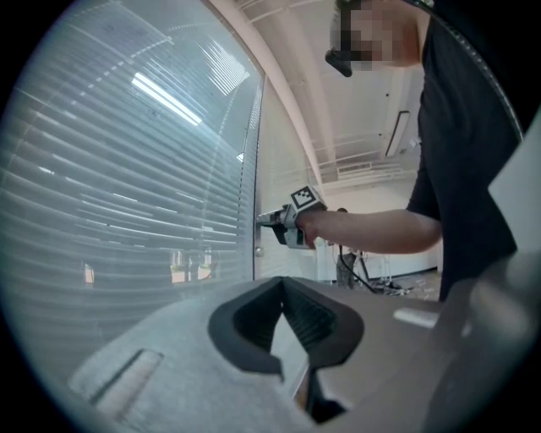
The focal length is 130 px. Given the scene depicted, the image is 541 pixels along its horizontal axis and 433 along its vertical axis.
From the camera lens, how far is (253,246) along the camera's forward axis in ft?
1.310

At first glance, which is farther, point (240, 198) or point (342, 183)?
point (342, 183)

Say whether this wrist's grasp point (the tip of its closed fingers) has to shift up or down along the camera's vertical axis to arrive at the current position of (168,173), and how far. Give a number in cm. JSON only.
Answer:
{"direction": "up", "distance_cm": 13.4}

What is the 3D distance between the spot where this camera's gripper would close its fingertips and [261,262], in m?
0.326

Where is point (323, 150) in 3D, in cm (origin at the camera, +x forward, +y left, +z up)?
(284.2, -122.3, 154.3)

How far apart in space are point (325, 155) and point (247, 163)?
3.169 metres

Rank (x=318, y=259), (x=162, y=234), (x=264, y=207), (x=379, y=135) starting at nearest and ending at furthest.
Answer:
(x=162, y=234), (x=264, y=207), (x=318, y=259), (x=379, y=135)

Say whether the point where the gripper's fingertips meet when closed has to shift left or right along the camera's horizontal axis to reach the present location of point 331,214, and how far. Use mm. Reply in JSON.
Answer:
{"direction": "right", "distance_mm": 123}

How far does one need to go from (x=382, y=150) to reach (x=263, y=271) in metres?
3.867

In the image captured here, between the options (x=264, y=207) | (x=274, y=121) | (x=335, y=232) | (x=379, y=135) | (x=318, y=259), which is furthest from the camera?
(x=379, y=135)

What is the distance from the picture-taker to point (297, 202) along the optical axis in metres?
0.313

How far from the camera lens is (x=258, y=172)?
18.41 inches

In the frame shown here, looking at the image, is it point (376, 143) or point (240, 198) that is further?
point (376, 143)

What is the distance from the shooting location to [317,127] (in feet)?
7.364

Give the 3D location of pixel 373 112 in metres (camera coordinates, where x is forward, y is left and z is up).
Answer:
(1.643, -1.876, 1.916)

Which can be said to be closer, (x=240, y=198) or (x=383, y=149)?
(x=240, y=198)

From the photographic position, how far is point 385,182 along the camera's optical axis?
2.799 m

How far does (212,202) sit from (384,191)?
13.163 feet

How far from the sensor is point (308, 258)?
964 millimetres

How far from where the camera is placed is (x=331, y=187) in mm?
3208

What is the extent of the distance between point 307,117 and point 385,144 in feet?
6.681

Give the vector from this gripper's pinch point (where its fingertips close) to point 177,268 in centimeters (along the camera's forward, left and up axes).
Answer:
(9.3, 19.4, -5.4)

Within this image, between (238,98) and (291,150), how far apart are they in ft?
2.057

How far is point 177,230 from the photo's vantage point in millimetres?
217

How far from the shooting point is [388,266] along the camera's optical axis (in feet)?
7.339

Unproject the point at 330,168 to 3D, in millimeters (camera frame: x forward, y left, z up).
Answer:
(3319, -1617, 1268)

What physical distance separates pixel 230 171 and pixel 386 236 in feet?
1.376
